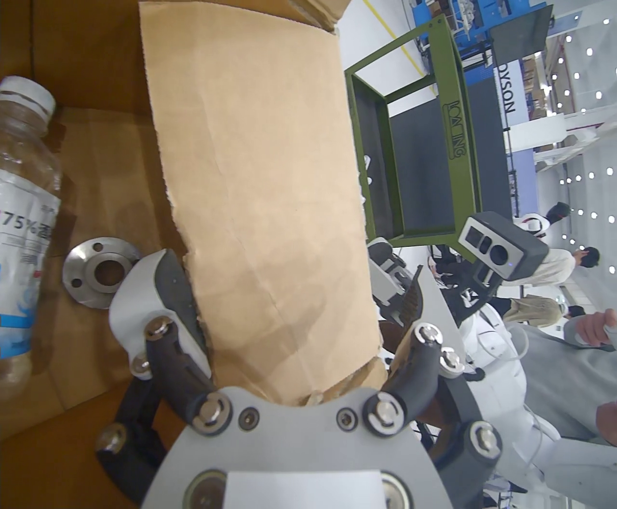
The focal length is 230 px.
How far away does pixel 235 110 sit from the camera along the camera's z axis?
11.9cm

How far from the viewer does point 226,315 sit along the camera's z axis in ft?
0.39

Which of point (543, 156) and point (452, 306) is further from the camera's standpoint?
point (543, 156)

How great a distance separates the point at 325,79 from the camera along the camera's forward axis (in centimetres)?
14.5

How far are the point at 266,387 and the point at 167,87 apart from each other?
161 mm

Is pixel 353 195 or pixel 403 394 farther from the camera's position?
pixel 353 195

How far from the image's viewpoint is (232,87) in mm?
117

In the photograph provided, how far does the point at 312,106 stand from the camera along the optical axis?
0.14m

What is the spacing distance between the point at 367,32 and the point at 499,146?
206.1cm

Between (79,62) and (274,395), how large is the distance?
9.52 inches

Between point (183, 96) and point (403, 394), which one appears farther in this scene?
point (183, 96)

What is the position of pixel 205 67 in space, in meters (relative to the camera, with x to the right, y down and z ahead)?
(-0.048, -0.096, 0.111)

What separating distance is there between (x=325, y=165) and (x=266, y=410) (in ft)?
0.44

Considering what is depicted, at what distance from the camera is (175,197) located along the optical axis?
10.8 centimetres

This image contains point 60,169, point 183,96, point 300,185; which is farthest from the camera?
point 60,169

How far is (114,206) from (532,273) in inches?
14.26

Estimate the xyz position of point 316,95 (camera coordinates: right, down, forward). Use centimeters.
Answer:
(1.0, -10.2, 14.2)

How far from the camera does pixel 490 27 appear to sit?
290.6cm

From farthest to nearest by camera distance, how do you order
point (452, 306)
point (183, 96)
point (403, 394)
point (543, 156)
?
point (543, 156), point (452, 306), point (183, 96), point (403, 394)

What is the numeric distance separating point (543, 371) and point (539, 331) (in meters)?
0.14

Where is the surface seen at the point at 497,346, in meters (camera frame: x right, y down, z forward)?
(0.258, 0.117, 0.286)

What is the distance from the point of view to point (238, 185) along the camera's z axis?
12.1 cm

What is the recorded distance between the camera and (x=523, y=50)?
315.5 cm
